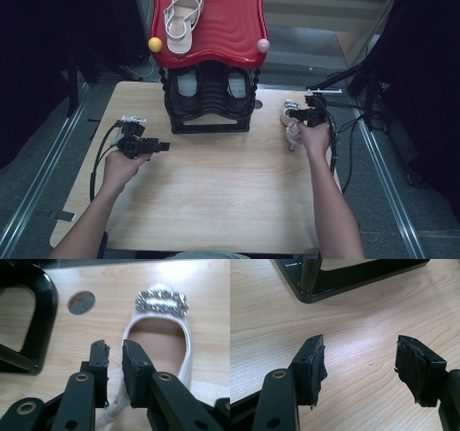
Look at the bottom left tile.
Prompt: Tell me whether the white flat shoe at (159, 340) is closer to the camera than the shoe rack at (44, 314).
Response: yes

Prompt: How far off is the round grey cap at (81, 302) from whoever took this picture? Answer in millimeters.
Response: 265 mm

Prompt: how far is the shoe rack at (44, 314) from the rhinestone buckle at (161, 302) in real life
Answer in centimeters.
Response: 18.1 cm

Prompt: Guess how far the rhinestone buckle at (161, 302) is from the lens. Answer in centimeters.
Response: 19.4 cm

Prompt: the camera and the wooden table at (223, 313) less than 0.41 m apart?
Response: yes

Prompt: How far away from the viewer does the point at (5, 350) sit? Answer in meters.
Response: 0.165 m

